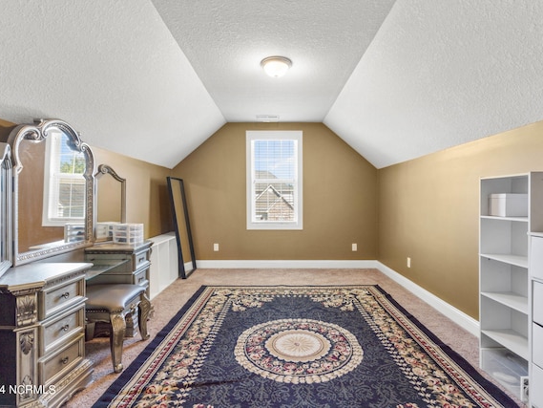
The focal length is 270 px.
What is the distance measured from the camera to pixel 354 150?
457cm

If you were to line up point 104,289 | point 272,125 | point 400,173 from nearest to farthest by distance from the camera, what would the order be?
point 104,289
point 400,173
point 272,125

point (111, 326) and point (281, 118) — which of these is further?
point (281, 118)

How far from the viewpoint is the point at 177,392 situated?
1.72 meters

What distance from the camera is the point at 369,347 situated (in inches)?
85.7

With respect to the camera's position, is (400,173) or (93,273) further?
(400,173)

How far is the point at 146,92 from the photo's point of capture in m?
2.45

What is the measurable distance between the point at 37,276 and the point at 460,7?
2769 mm

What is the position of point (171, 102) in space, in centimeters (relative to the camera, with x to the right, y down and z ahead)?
(-106, -108, 288)

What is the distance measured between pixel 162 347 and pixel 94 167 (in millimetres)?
1733

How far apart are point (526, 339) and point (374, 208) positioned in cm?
294

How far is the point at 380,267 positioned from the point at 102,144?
422 centimetres

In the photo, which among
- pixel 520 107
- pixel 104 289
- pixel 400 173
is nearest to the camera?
pixel 520 107

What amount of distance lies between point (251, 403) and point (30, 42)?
2.38 meters

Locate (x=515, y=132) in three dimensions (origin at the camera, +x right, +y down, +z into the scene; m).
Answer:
(1.83, -0.54, 1.98)

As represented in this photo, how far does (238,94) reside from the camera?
3279mm

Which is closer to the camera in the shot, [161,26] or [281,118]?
[161,26]

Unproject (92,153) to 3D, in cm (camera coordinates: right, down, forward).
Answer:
(-162, -46, 246)

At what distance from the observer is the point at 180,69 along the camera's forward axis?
2.50 m

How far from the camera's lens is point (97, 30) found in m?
1.63

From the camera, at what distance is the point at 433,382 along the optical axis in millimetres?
1754

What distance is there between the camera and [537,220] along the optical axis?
1.55 meters

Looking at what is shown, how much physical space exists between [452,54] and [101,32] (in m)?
2.23
